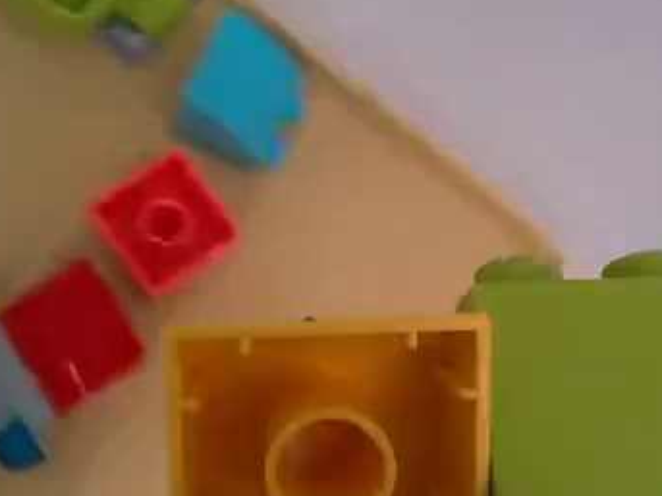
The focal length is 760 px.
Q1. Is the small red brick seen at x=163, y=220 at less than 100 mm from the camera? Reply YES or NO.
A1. NO.

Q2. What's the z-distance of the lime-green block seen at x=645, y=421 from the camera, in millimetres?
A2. 78 mm, roughly.

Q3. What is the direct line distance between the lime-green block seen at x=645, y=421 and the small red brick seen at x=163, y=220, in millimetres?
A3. roughly 165 mm

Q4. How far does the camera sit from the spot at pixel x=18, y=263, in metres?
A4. Maybe 0.23 m.

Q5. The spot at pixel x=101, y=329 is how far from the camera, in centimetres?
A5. About 20 cm.

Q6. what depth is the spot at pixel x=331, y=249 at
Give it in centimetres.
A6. It's about 25 cm away.

